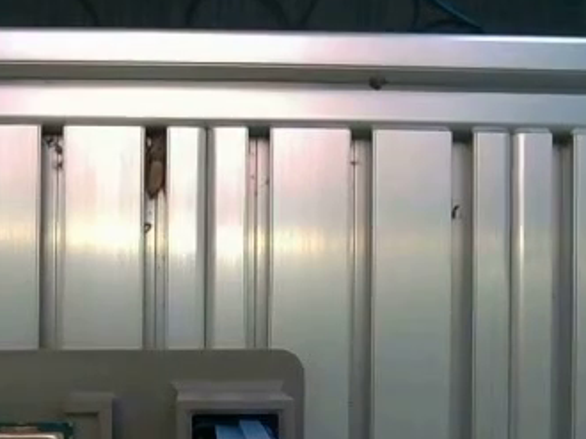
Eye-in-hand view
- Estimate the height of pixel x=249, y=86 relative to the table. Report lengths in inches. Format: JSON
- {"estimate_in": 0.0}
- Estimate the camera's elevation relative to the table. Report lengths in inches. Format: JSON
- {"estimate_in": 10.7}
